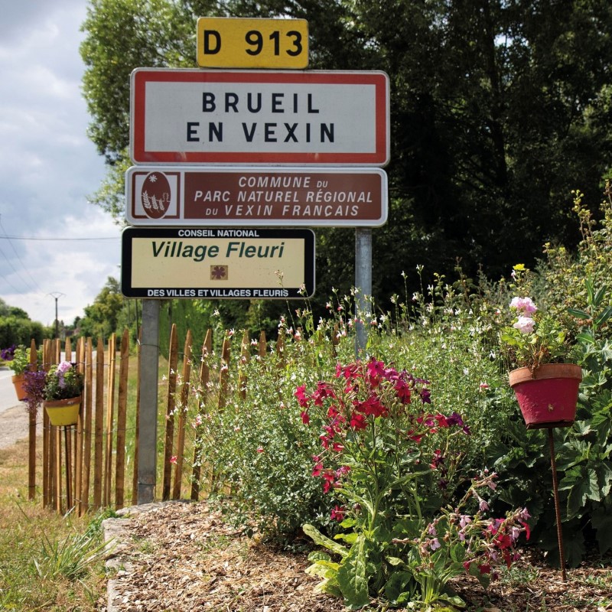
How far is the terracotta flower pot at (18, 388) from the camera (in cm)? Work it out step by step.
Endpoints: (17, 374), (24, 401)
Real size ≈ 28.5 cm
Apparent size = √((24 − 17)² + (401 − 374)²) = 28 px
Focal length ≈ 670 px
Distance from the camera = focal length × real size / apparent size = 670 × 28.5 / 28 = 682.0 cm
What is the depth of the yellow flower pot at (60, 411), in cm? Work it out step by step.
Endpoints: (44, 408), (80, 408)
Real size ≈ 32.1 cm
Apparent size = 80 − 44 = 36 px
Distance from the camera = focal length × real size / apparent size = 670 × 32.1 / 36 = 597.4 cm
